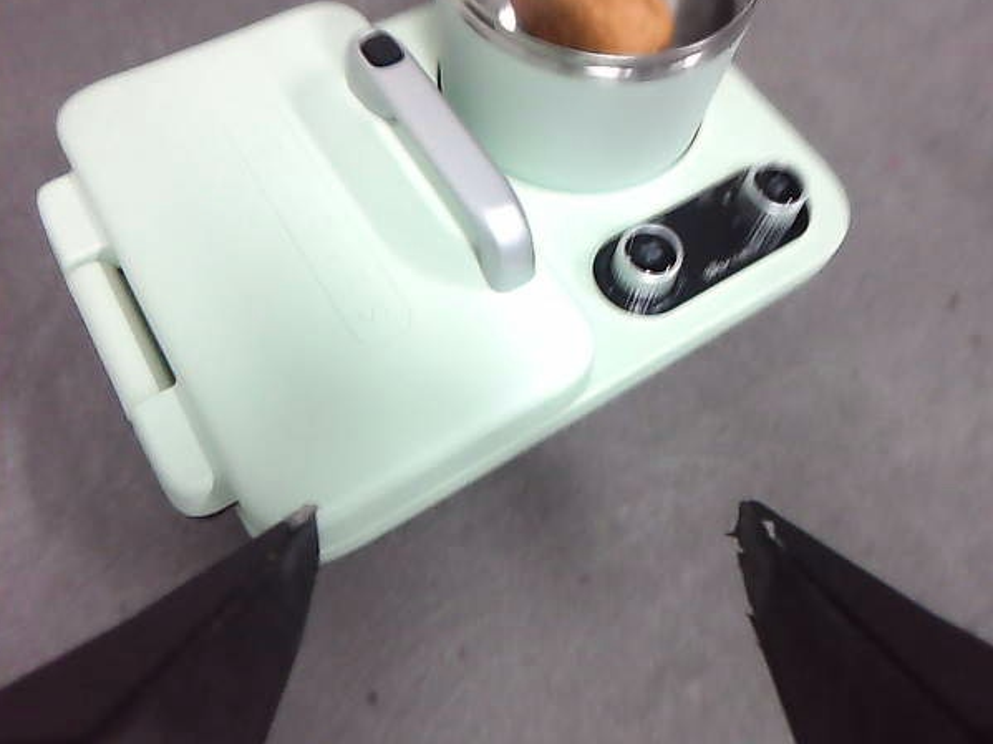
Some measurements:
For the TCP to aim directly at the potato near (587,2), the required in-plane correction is 26 mm right and 99 mm up.
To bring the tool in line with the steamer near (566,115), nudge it right.
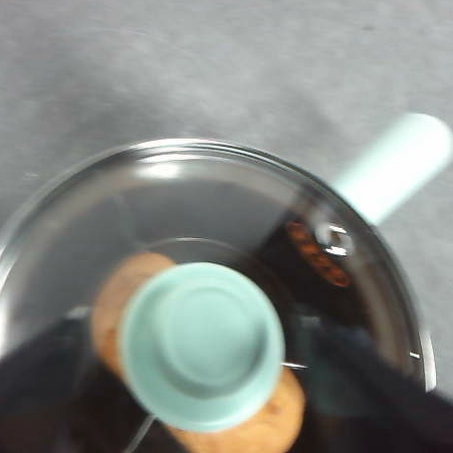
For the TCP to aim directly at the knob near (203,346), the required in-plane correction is 2 mm right and 3 mm down.
